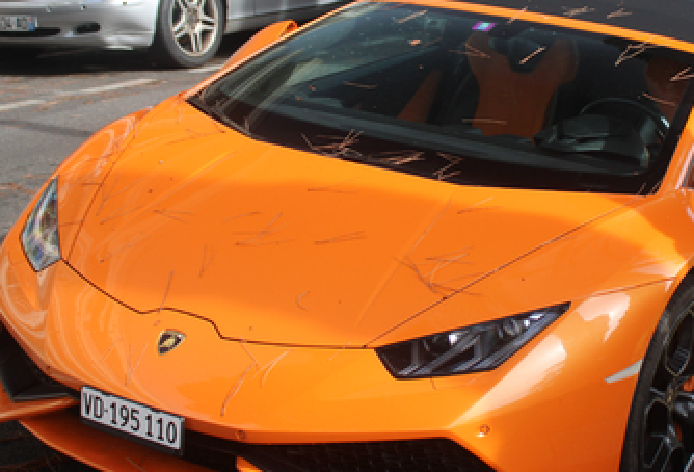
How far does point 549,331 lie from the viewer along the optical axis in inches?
124

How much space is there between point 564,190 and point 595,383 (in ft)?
2.32

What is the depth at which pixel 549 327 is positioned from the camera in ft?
10.3

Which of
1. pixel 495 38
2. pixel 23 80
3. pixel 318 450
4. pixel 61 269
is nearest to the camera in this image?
pixel 318 450

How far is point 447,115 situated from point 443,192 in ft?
2.11

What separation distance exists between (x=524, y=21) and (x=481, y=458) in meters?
1.87

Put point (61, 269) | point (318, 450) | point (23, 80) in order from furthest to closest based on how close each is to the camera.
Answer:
point (23, 80), point (61, 269), point (318, 450)

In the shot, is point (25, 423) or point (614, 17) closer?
point (25, 423)

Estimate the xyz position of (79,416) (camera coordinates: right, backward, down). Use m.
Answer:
(-0.64, -3.29, 0.44)

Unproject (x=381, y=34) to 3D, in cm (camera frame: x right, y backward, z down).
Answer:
(12, -459, -70)

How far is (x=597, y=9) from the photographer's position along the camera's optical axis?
4.50 meters

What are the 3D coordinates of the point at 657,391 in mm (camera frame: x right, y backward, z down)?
(822, -3484, 413)

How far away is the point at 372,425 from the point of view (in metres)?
3.00

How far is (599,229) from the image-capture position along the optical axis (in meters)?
3.47

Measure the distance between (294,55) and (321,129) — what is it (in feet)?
2.01

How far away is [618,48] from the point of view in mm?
4247

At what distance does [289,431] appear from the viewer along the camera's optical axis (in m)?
3.01

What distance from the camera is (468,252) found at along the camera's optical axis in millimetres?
3374

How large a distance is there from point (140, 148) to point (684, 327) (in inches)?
68.9

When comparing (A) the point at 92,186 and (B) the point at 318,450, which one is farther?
(A) the point at 92,186

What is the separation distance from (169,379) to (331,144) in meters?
1.13

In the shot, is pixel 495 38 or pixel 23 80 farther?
pixel 23 80

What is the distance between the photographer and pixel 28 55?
10954 mm
